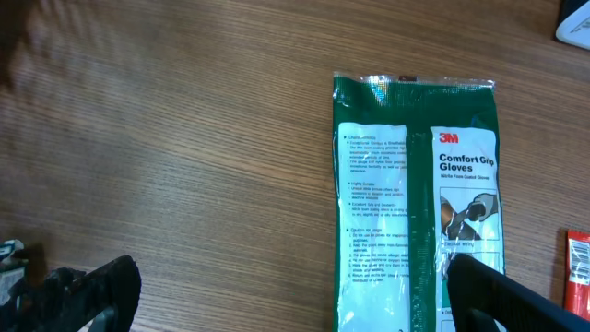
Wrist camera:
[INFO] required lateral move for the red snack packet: Right.
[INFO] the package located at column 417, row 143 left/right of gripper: Right.
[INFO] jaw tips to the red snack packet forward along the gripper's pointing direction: 11.2 cm.
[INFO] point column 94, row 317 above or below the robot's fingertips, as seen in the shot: Below.
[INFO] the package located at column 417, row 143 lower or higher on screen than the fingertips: Higher.
